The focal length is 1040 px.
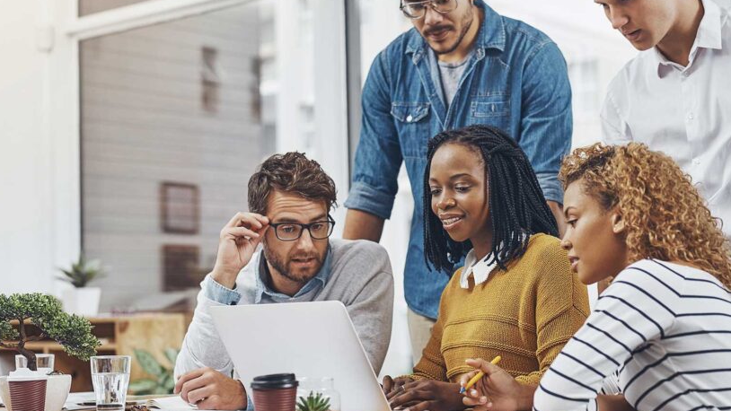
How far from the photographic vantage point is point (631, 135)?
7.58 feet

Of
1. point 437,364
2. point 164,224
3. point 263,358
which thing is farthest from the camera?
point 164,224

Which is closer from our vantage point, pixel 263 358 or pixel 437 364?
pixel 263 358

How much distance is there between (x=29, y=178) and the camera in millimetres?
5127

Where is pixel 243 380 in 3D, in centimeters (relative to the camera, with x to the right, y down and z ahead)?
(-21, 30, 181)

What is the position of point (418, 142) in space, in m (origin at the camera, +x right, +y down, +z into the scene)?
(0.15, -0.18, 2.98)

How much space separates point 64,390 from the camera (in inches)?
82.6

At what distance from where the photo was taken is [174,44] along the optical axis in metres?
4.83

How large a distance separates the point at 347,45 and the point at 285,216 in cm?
190

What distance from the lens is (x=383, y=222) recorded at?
3054mm

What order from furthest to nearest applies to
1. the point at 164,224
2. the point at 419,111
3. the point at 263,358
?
the point at 164,224 > the point at 419,111 > the point at 263,358

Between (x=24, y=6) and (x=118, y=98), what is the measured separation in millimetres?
683

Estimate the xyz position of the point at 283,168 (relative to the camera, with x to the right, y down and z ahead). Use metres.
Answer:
(-0.19, -0.08, 2.36)

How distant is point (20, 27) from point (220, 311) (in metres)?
3.83

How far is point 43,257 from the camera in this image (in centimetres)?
518

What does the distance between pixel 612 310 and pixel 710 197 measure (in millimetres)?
722

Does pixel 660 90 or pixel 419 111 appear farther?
pixel 419 111

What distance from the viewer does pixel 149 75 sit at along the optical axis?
4921mm

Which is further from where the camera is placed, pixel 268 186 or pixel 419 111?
pixel 419 111

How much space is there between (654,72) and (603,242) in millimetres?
658

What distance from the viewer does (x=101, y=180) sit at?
515 centimetres

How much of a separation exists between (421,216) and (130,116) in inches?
99.3

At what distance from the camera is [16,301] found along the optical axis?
2.15 m
